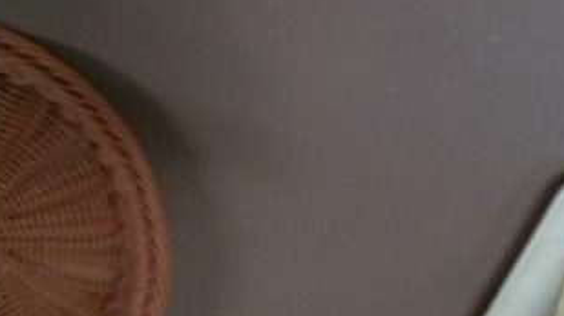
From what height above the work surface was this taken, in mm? 452 millimetres
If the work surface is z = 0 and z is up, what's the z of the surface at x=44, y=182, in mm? 17 millimetres
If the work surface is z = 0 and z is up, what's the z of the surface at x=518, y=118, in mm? 0 millimetres
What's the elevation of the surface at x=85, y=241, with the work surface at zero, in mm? 15 millimetres
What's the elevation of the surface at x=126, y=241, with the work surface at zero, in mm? 19 millimetres
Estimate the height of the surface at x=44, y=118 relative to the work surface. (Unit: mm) 15 millimetres
